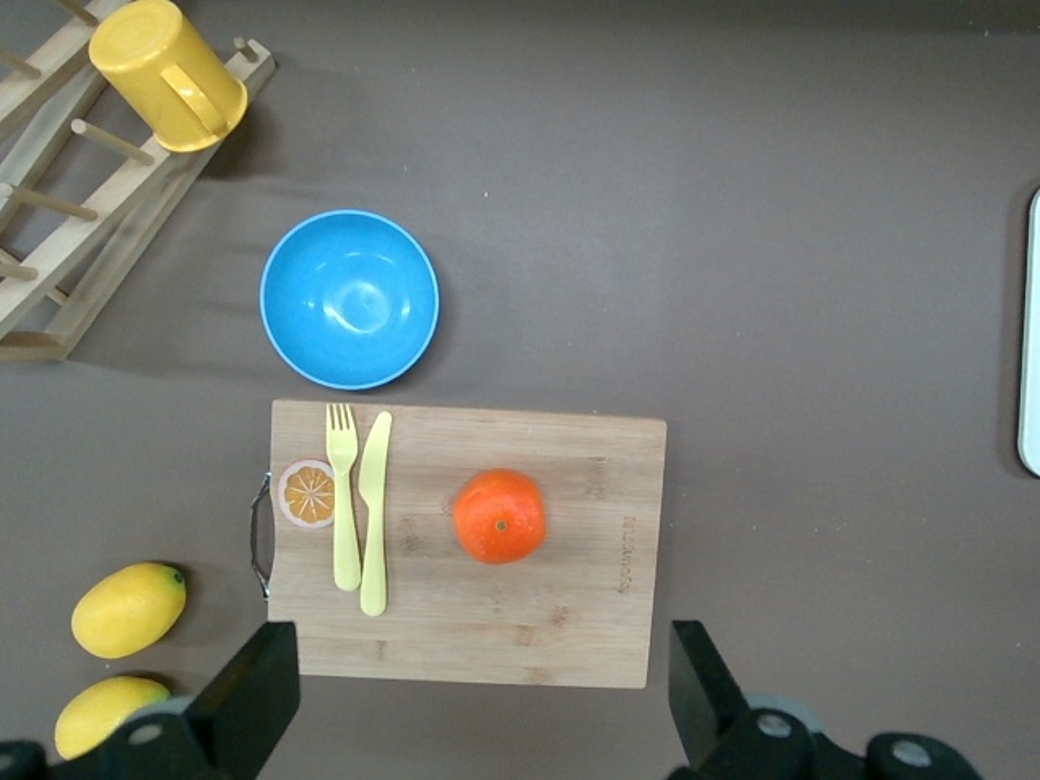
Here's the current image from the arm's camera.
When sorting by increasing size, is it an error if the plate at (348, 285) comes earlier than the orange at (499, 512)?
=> Yes.
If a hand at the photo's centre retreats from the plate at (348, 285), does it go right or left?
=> Right.
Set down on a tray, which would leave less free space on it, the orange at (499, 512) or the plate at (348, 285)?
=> The plate.
